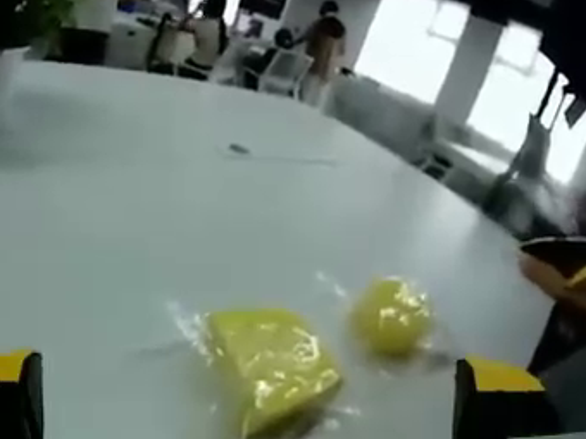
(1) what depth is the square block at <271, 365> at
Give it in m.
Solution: ~0.223 m.
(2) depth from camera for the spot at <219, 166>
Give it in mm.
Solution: ~573 mm.
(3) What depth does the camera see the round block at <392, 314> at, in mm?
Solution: ~324 mm.
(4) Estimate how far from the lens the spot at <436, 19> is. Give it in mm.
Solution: ~4434 mm.
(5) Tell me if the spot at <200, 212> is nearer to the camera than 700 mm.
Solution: Yes.
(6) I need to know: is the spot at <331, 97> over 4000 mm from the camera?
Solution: No.
